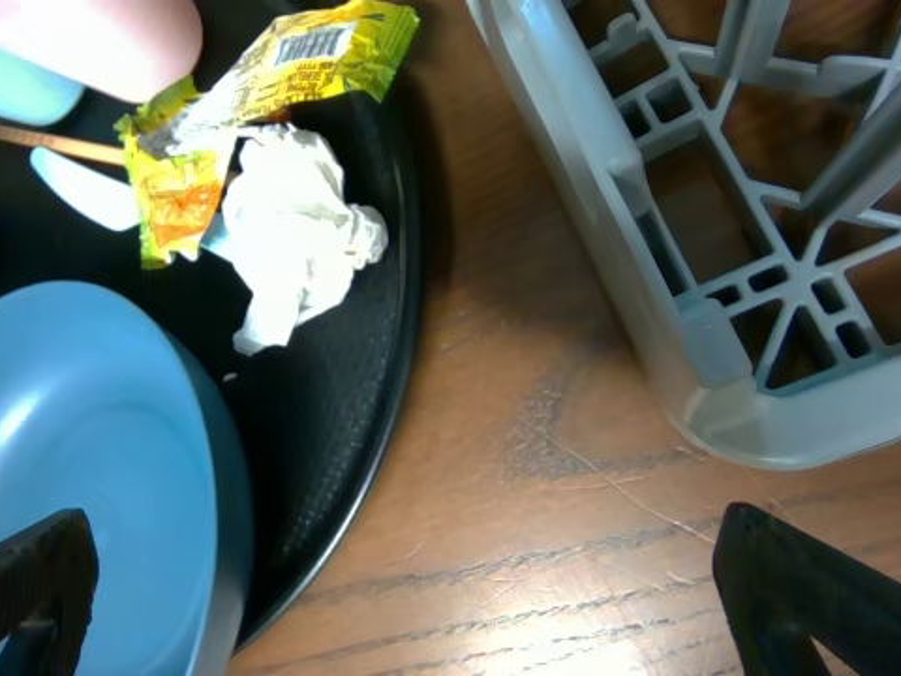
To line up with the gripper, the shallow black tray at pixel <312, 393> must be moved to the right in this image.
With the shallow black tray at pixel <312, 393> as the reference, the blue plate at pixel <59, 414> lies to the left in the picture.
